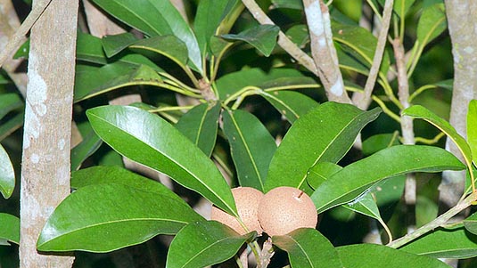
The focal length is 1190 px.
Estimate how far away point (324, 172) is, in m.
0.83
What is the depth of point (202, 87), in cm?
107.8
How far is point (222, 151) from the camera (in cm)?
121.5
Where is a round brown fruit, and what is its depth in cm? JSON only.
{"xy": [286, 211], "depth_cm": 79.4}
